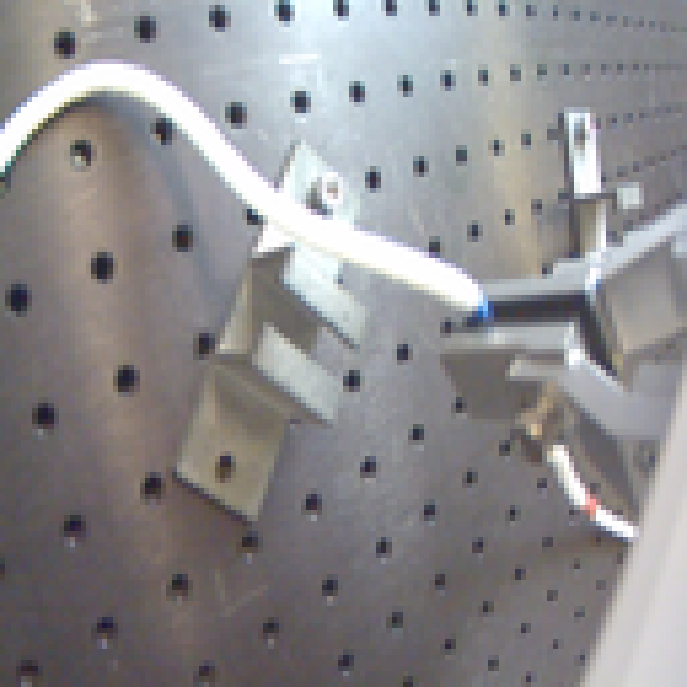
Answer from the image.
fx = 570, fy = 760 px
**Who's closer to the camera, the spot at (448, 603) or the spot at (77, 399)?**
spot at (77, 399)

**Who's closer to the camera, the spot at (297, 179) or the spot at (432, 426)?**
spot at (297, 179)

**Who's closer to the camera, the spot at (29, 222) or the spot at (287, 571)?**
spot at (29, 222)

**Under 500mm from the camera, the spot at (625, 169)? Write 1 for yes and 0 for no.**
1

